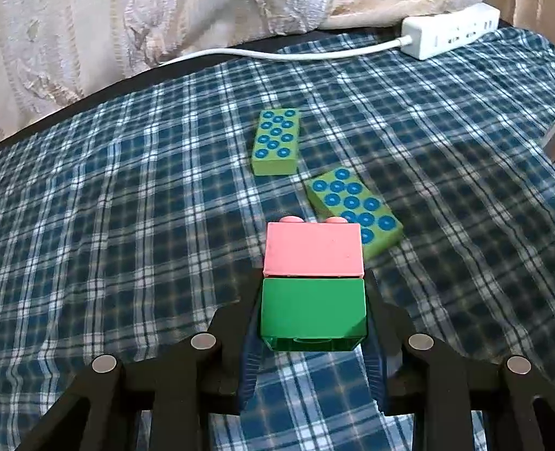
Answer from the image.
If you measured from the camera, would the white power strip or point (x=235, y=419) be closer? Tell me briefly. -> Of the white power strip and point (x=235, y=419), nearest the camera position is point (x=235, y=419).
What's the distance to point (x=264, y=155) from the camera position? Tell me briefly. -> The distance between the lens and point (x=264, y=155) is 0.227 metres.
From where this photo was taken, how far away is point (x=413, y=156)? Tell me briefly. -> Point (x=413, y=156) is at a depth of 0.227 metres.
